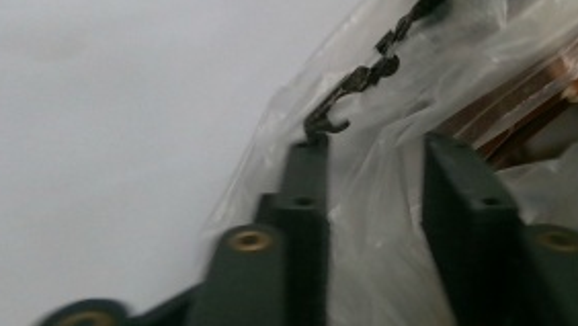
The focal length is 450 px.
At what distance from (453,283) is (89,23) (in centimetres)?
12.0

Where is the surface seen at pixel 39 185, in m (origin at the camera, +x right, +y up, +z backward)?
(-0.059, -0.005, -0.111)

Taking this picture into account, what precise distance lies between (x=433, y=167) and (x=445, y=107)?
0.076 ft

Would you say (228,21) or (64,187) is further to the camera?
(228,21)

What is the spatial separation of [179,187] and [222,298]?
2.44 inches

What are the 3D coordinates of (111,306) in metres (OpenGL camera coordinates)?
(-0.024, -0.019, -0.063)

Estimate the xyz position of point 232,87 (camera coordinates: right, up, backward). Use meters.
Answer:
(-0.016, 0.022, -0.131)

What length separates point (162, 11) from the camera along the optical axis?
0.453ft

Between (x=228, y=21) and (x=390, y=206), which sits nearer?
(x=390, y=206)

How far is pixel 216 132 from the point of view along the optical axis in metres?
0.124

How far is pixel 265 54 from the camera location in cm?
13.8

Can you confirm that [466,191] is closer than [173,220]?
Yes

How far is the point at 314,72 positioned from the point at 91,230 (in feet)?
0.233

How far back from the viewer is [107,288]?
10.3 centimetres

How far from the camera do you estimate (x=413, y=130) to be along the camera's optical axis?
109 millimetres

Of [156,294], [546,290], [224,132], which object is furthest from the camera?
[224,132]

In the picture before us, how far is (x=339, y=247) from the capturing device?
100 mm

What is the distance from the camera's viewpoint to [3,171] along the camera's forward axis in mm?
111

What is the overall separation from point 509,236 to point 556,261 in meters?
0.010

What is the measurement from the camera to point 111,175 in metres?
0.114

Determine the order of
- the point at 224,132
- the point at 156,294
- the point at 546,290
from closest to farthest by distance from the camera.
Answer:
the point at 546,290
the point at 156,294
the point at 224,132

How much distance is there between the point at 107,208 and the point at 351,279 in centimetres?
6.0

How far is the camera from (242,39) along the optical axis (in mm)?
139
